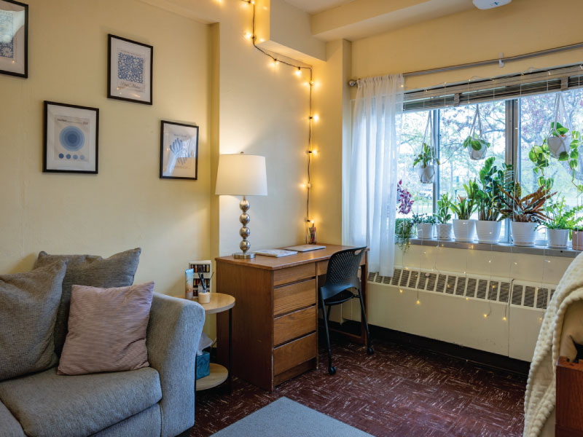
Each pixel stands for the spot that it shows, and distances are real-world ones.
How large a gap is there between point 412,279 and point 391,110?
139 centimetres

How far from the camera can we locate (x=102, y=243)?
251cm

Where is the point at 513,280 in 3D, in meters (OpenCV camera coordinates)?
(1.58, 0.44, 2.97)

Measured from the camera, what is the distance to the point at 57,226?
233 centimetres

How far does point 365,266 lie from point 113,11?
2590 millimetres

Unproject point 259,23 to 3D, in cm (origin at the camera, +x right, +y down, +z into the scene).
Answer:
(-25, -150, 322)

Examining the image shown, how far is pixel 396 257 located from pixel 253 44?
2.09 m

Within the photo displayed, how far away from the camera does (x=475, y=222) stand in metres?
3.21

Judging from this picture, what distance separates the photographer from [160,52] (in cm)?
278

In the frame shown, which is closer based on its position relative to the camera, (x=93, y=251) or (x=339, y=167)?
(x=93, y=251)

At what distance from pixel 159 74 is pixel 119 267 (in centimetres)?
135

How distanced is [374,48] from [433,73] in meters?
0.60

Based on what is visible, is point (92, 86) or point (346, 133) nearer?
point (92, 86)

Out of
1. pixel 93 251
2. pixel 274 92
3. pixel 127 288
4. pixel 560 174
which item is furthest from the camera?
pixel 274 92

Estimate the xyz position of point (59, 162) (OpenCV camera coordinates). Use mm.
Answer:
(-1290, -310, 2318)

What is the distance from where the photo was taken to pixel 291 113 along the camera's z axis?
364 cm

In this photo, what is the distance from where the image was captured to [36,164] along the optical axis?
2252 mm

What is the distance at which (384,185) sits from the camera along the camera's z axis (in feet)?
11.4

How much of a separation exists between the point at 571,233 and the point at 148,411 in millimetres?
2815

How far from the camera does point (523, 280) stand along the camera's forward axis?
9.68 ft

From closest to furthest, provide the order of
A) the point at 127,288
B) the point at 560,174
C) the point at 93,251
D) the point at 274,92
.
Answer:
1. the point at 127,288
2. the point at 93,251
3. the point at 560,174
4. the point at 274,92

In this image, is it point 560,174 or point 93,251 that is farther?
point 560,174

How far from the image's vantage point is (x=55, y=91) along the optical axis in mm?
2309
